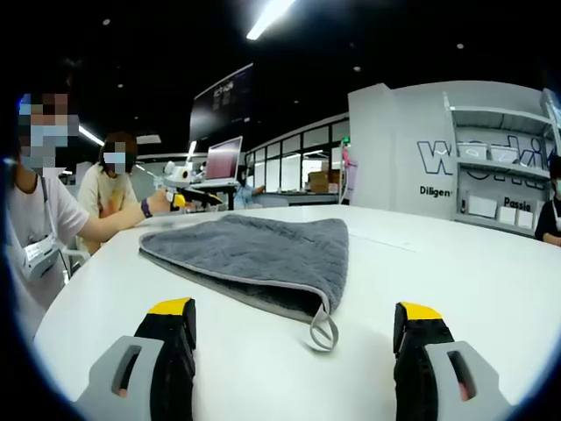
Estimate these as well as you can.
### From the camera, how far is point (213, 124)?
87.0 centimetres.

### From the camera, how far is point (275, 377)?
7.8 centimetres.

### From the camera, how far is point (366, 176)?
255.8 centimetres.

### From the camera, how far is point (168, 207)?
46.8 centimetres.

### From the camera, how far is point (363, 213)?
78.6 centimetres.

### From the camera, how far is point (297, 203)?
253.3 centimetres.

